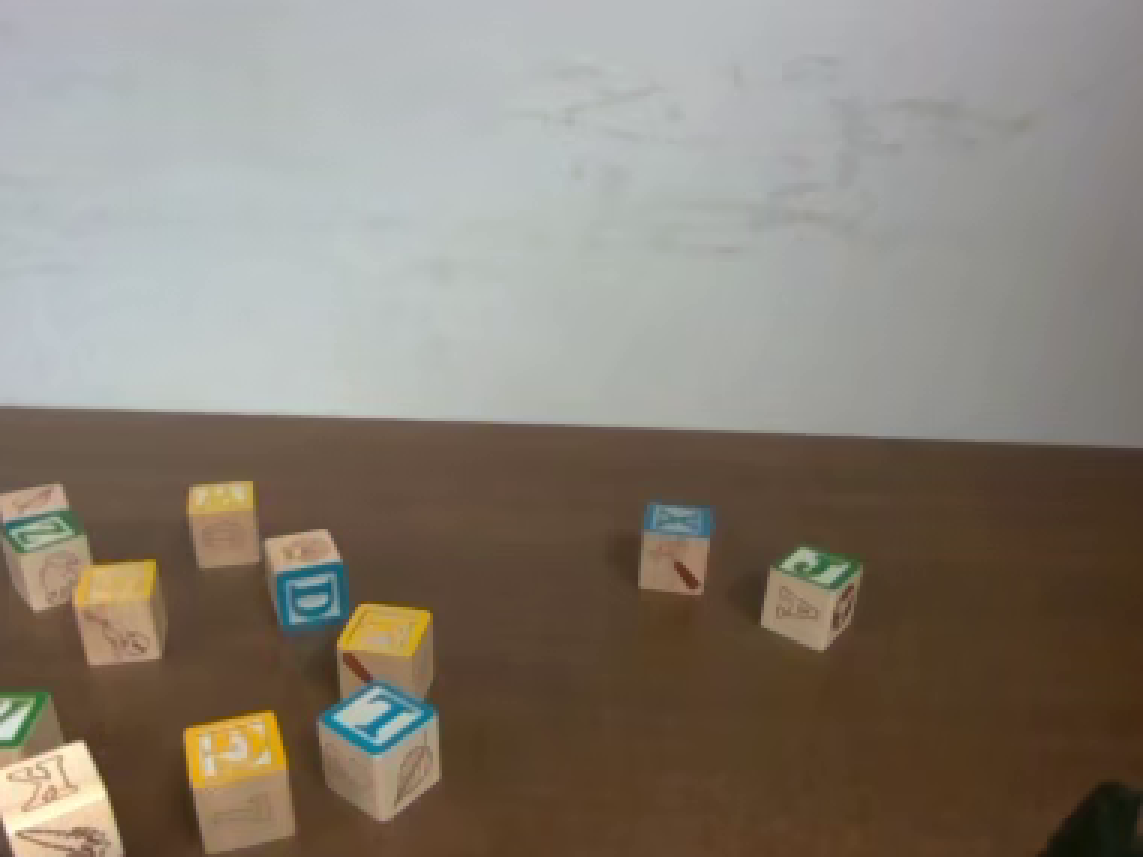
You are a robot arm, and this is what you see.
The z-distance from the camera to the cube near (377, 726) is 0.327 m.
The cube near (377, 726) has a width of 0.045 m.
